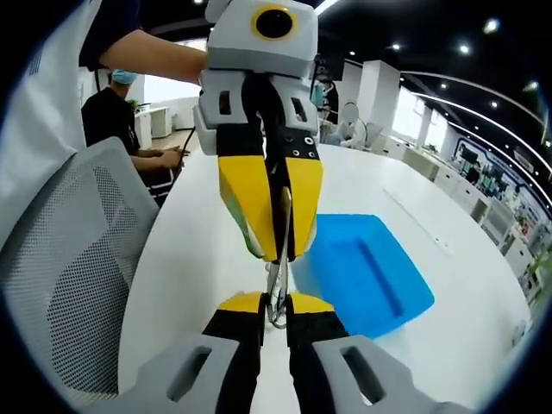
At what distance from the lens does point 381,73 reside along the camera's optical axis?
2.678m

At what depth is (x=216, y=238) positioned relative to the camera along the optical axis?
25.3 centimetres

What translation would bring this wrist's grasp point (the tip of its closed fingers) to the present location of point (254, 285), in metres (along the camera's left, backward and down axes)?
(0.030, -0.076, 0.025)

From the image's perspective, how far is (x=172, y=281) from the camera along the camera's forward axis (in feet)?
0.592

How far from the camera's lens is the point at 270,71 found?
107 millimetres

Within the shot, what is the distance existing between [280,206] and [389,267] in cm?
22.3

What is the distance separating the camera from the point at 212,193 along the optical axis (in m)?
0.348

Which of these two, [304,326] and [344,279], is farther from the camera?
[344,279]

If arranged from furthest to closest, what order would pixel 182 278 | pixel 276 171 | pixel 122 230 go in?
pixel 122 230 → pixel 182 278 → pixel 276 171

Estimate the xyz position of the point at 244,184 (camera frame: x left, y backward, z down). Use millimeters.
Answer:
(14, -77, -12)

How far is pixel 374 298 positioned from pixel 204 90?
27.7cm

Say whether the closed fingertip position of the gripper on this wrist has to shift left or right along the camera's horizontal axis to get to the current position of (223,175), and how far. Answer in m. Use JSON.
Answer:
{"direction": "left", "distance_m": 0.027}

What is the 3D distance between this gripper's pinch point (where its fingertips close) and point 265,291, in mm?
79

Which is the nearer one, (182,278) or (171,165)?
(182,278)

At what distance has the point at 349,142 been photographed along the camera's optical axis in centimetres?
202.1

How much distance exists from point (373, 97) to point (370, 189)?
13.179 feet

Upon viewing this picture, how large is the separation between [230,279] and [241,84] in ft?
0.650

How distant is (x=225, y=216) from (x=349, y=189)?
0.328m

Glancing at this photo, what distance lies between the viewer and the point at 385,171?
0.685m

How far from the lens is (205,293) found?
179mm

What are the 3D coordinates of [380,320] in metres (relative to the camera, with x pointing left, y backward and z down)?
(-0.126, -0.167, 0.133)

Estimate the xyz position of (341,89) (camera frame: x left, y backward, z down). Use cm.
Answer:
(-159.4, -356.7, -301.2)

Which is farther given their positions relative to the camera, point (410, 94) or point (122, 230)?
point (410, 94)

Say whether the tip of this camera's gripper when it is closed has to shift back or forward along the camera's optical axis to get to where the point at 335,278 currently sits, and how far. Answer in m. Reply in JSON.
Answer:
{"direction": "forward", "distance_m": 0.043}

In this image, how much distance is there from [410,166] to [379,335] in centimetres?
332.6

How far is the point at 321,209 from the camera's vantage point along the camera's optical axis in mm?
355

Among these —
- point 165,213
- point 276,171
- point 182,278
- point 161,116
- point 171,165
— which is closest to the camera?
point 276,171
